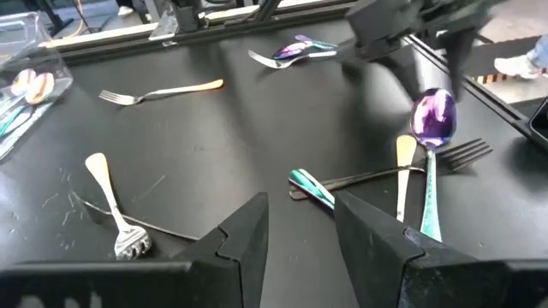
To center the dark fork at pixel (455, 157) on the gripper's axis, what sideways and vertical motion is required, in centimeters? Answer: Right 15.3 centimeters, down 3.2 centimeters
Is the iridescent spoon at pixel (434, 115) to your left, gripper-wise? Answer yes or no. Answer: No
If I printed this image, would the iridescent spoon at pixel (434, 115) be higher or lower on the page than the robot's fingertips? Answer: Higher
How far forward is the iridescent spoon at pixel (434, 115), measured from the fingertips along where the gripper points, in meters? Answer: 0.138 meters
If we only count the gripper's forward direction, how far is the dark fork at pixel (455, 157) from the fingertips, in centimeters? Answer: 14.0 centimeters
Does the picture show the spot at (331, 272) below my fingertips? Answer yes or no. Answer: Yes
